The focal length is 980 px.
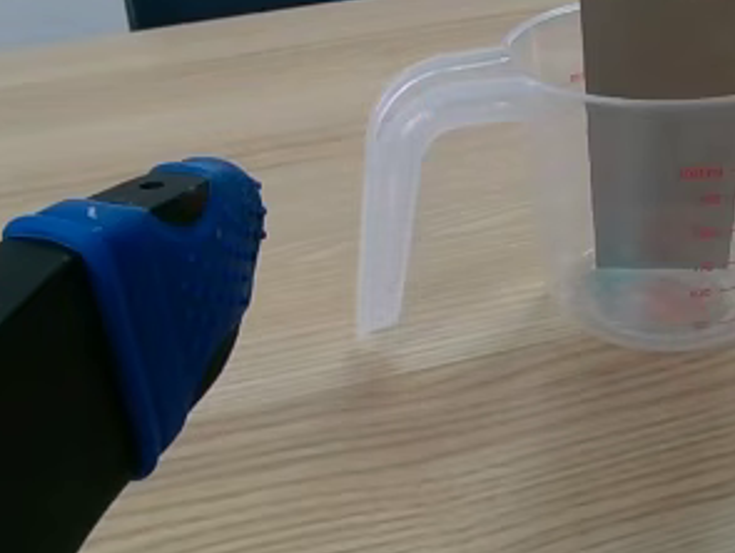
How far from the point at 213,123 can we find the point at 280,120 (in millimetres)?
33

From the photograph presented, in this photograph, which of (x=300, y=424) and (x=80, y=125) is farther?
(x=80, y=125)

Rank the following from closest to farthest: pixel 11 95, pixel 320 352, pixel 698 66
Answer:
pixel 698 66 < pixel 320 352 < pixel 11 95

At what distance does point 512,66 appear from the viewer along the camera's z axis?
271 mm

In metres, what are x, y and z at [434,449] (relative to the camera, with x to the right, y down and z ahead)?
(0.018, 0.046, 0.263)

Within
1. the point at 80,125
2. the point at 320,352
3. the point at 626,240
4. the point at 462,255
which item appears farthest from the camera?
the point at 80,125

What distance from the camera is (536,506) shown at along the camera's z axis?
24.0cm

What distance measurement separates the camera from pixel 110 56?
0.574 m

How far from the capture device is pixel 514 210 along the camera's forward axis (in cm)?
36.8

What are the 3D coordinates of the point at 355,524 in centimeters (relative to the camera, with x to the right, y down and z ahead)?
(-0.2, 6.0, 24.5)

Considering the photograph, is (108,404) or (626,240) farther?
(626,240)

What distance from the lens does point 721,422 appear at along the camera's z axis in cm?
25.5

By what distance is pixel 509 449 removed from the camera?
259mm

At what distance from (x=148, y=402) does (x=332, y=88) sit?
402 mm

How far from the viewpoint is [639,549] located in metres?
0.225

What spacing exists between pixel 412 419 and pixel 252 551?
0.187 feet

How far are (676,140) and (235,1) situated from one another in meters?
0.569

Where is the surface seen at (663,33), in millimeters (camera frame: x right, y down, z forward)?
(66, -54, 210)

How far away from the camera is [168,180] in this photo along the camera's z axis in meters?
0.114

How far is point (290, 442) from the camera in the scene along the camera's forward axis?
274 millimetres

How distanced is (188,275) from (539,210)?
0.181 m

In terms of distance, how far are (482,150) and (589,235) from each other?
6.26 inches

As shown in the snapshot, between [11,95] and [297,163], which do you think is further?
[11,95]
